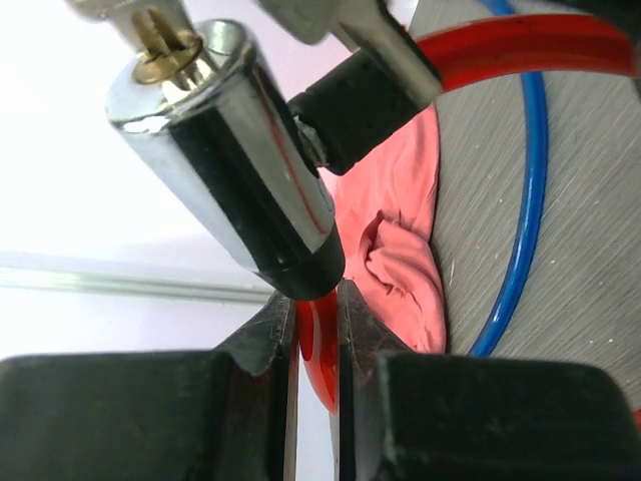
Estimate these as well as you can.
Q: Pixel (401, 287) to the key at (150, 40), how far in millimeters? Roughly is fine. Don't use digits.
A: three hundred sixty-one millimetres
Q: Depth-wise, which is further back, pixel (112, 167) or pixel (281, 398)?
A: pixel (112, 167)
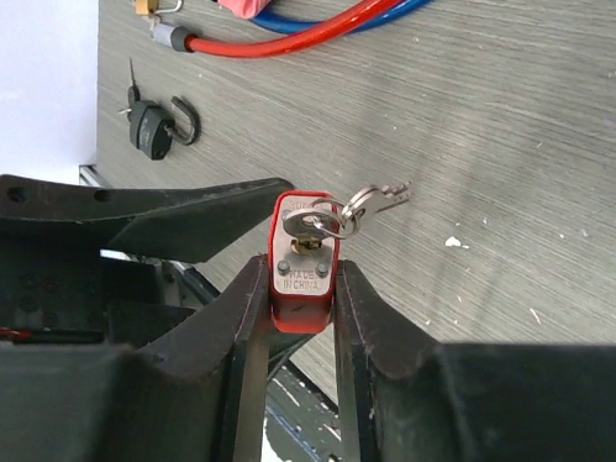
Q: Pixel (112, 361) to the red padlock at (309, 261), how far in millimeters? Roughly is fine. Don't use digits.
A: ninety-two millimetres
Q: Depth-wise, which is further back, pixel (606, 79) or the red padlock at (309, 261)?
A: pixel (606, 79)
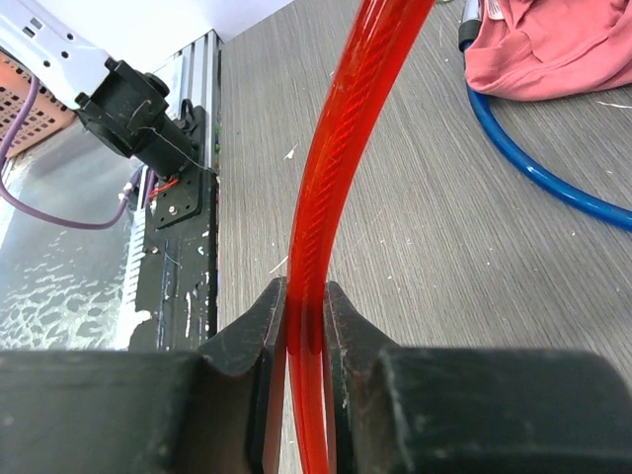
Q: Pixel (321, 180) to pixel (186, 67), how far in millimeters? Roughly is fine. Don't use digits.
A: six hundred seventy-four millimetres
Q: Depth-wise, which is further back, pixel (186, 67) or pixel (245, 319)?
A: pixel (186, 67)
